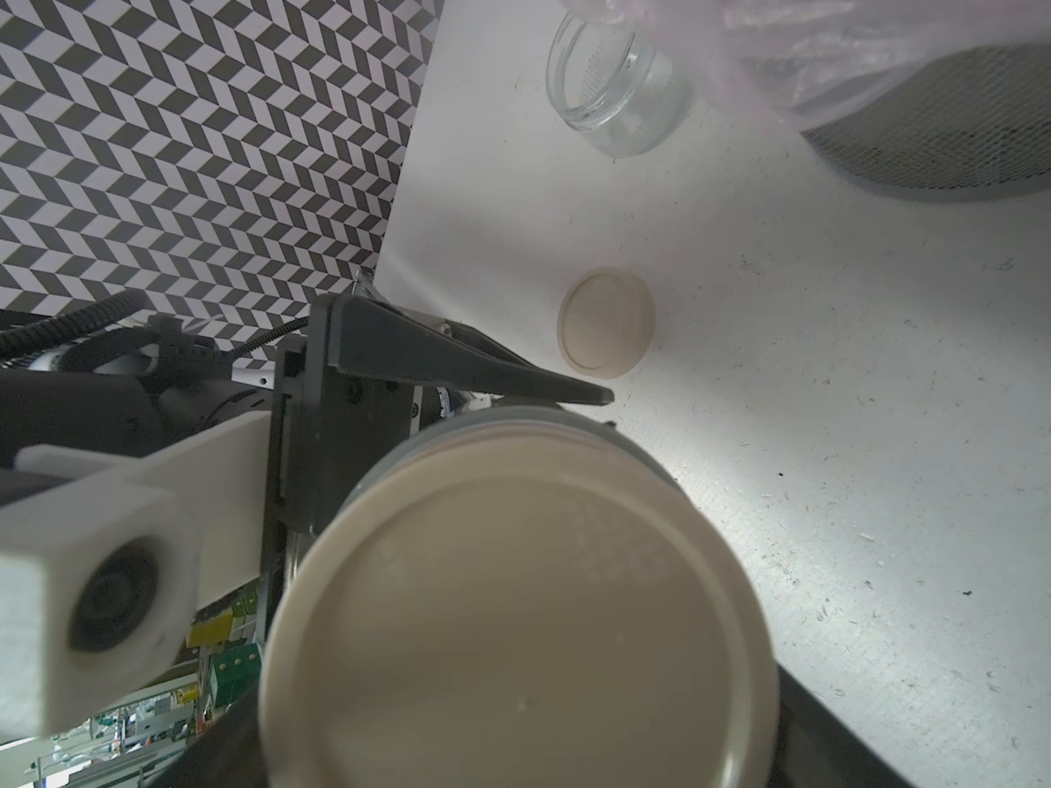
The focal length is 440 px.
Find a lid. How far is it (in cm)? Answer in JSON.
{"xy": [518, 630], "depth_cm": 6.6}
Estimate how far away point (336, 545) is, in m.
0.061
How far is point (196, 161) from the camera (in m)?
0.515
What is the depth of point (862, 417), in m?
0.237
